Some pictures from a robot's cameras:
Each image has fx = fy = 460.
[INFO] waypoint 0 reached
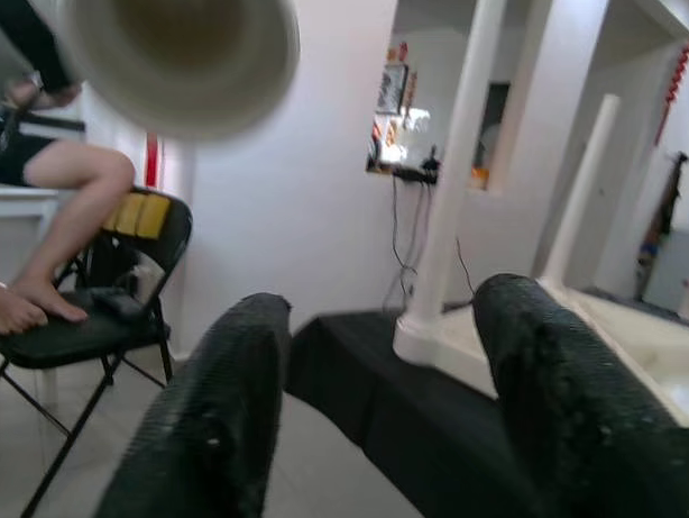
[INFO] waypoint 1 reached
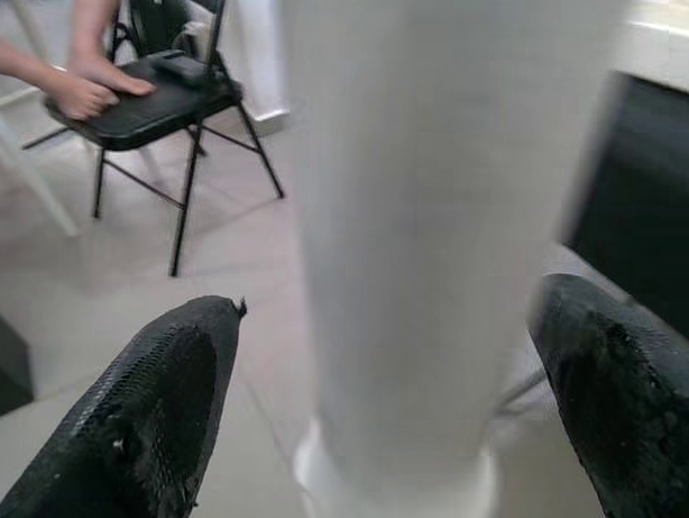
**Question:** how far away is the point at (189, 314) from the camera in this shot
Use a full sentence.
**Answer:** The distance from the camera to the point at (189, 314) is 8.9cm.

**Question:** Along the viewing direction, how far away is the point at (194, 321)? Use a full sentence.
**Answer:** The estimated depth of the point at (194, 321) from the camera is 8.5cm.

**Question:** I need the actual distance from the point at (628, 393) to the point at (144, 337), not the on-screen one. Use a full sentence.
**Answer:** The direct distance between the point at (628, 393) and the point at (144, 337) works out to 7.7cm.

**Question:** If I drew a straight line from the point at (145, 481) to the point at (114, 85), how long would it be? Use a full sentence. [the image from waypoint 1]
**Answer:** The point at (114, 85) lies at a distance from the point at (145, 481) of about 122.9cm.

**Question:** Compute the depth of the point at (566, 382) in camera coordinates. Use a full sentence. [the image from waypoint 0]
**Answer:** The distance from the camera to the point at (566, 382) is 6.6cm.

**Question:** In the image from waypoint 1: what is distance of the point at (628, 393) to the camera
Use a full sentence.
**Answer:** The picture puts the point at (628, 393) at a depth of 6.7cm.

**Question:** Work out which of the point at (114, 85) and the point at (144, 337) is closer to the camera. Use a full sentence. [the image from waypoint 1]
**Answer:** Between the point at (114, 85) and the point at (144, 337), the one more in the foreground is the point at (144, 337).

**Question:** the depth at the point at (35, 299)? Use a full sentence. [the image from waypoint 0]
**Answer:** Measured from the camera, the point at (35, 299) is 119.3cm away.

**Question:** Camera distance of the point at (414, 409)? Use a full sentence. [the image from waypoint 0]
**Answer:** The distance between the lens and the point at (414, 409) is 41.4cm.

